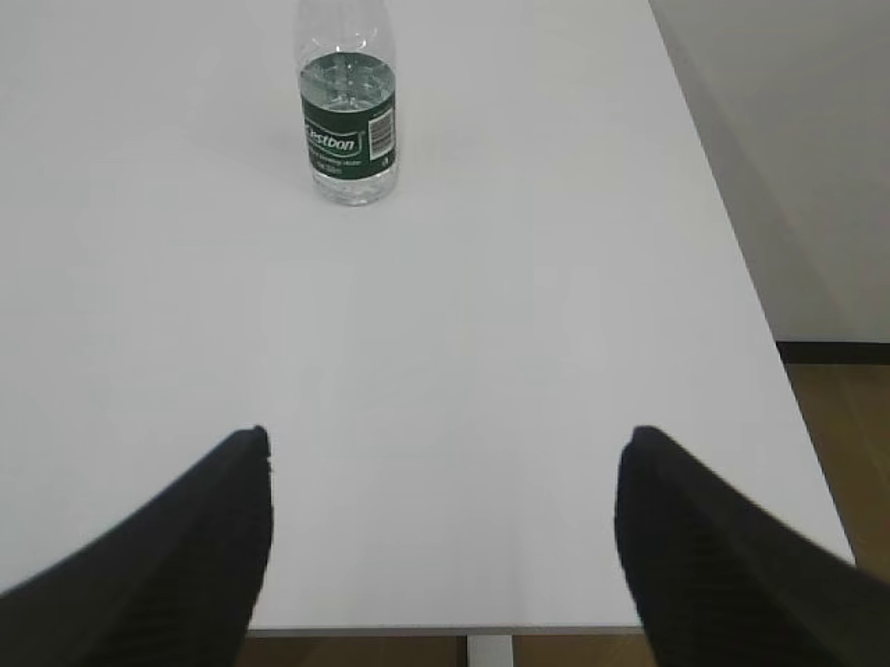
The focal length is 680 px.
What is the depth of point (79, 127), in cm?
49.9
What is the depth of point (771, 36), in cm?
75.0
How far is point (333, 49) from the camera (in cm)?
38.2
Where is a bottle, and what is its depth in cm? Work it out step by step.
Position in the image: (344, 35)
Edges: (302, 103), (394, 101)
Span in pixels = sqrt((394 - 302)^2 + (103 - 101)^2) = 92 px
Real span ≈ 5.5 cm
Depth = focal length * real span / span in pixels = 680 * 5.5 / 92 = 40.7 cm
